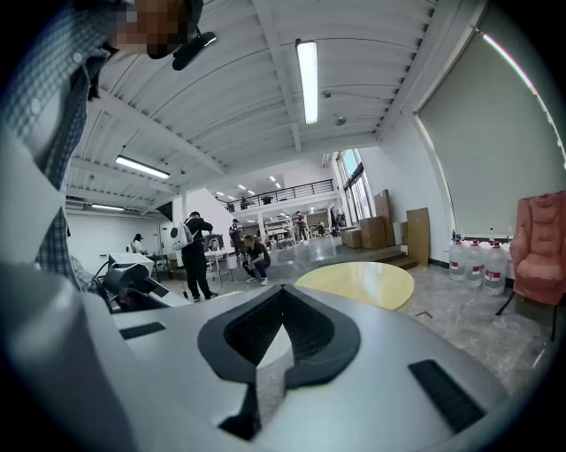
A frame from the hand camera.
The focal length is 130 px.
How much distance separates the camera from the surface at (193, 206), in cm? Depth: 355.1 centimeters.
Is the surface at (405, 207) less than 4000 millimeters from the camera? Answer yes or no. yes
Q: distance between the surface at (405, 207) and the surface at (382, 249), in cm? Approximately 96.3 centimeters.
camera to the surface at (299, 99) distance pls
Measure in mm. Roughly 1531 millimeters.
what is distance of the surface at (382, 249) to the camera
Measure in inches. That's 94.2 inches.
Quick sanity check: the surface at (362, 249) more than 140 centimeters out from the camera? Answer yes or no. yes
